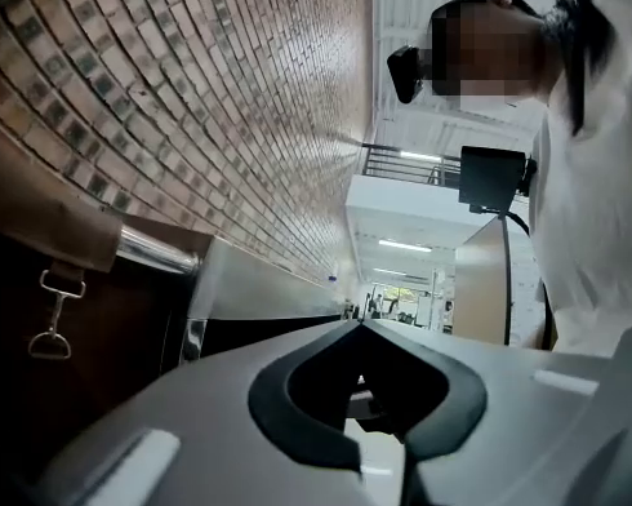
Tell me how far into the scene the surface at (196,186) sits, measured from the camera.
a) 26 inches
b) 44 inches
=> a)
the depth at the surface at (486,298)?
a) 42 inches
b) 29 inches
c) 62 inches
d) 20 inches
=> a)
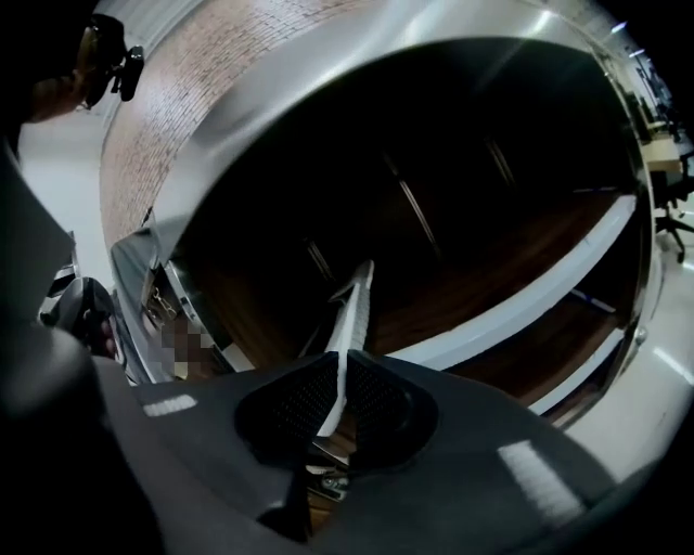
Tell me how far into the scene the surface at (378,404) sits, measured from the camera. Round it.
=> 3 inches
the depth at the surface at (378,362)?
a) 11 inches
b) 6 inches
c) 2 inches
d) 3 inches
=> d)
